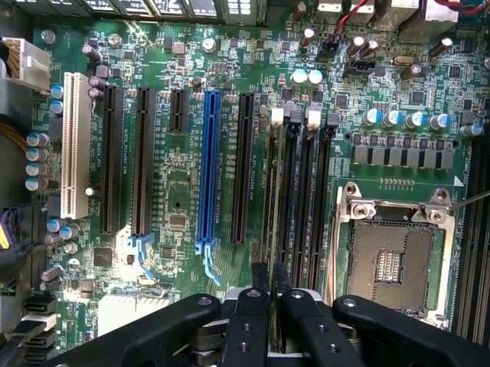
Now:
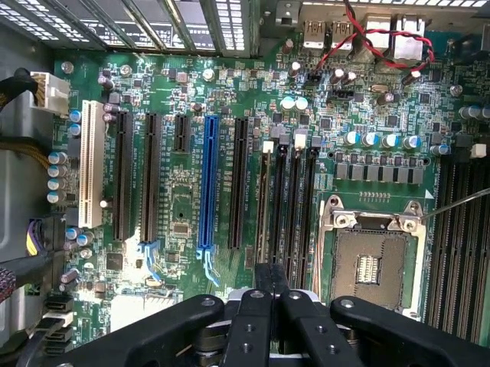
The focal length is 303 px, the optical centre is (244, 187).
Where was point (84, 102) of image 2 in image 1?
[66, 74]
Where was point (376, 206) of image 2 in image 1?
[398, 194]
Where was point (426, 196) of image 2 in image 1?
[455, 184]
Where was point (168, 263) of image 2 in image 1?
[163, 259]
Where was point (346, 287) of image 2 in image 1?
[364, 286]
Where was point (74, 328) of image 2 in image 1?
[58, 332]
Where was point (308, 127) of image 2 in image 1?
[322, 105]
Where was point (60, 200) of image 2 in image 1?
[40, 188]
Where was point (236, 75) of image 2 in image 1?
[241, 45]
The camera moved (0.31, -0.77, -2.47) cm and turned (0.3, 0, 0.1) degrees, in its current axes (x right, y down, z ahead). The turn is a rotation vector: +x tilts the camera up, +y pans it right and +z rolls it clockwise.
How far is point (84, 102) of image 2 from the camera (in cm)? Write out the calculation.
Same point in image 1: (66, 74)
Lens distortion: small
Corrected for the turn = (66, 74) rotated by (-0.3, 0, -0.1) degrees = (66, 76)
Shift in y = 76 - 102 = -26 px
Pixels from centre = 76 - 187 = -111 px
Depth = (focal length × move down - pixels from centre × move ahead) / shift = (303 × (-0.77) - (-111) × (-2.47)) / (-26) = (-233.31 - 274.17) / (-26) = -507.48 / (-26) = 19.5 cm
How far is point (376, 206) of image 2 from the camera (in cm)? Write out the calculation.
Same point in image 1: (398, 194)
Lens distortion: small
Corrected for the turn = (398, 194) rotated by (-0.3, 0, -0.1) degrees = (398, 195)
Shift in x = 398 - 376 = 22 px
Pixels from centre = 398 - 244 = 154 px
Depth = (focal length × move right - pixels from centre × move ahead) / shift = (303 × 0.31 - 154 × (-2.47)) / 22 = (93.93 - (-380.38)) / 22 = 474.31 / 22 = 21.6 cm
